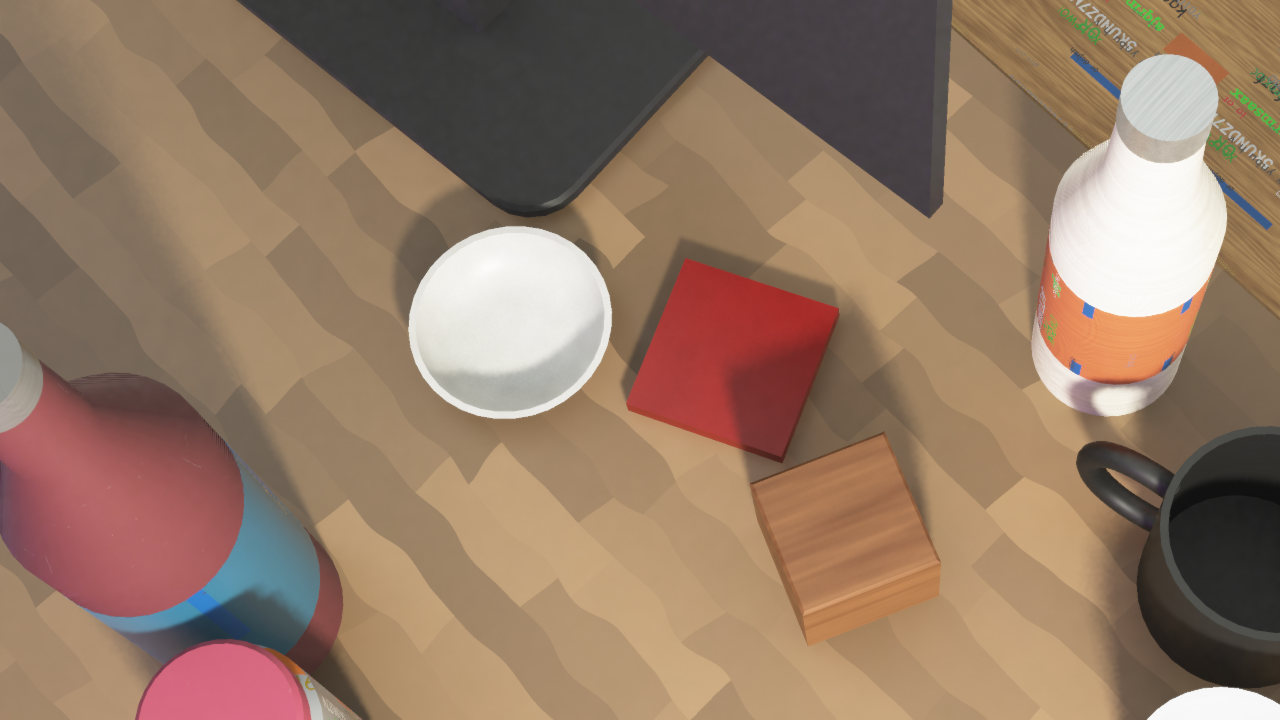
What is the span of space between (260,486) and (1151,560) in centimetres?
32.9

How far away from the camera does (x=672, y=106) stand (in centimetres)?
98.5

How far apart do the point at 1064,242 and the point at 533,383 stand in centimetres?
24.9

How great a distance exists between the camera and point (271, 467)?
0.95 meters

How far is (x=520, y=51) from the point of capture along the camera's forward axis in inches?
39.00

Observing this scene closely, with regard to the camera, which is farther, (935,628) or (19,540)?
(935,628)

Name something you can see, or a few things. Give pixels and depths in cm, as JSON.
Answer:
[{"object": "mug", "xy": [1206, 551], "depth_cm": 89.2}, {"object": "bowl", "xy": [510, 322], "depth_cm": 95.5}]

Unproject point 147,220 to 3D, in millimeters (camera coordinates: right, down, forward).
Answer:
(-215, -61, 994)

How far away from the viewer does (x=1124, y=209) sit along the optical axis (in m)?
0.76

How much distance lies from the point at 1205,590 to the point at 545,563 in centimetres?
26.1

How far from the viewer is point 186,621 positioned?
0.79 m

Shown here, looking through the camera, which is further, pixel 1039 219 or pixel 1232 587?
pixel 1039 219

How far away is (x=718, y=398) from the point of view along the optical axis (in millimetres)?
929

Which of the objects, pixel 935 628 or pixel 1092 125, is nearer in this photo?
pixel 935 628

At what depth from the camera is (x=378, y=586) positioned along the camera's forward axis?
0.93 metres

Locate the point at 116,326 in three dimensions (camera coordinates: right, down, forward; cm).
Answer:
(-22.5, -1.4, 97.8)

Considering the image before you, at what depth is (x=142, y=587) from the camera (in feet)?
2.45

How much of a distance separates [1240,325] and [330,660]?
393mm
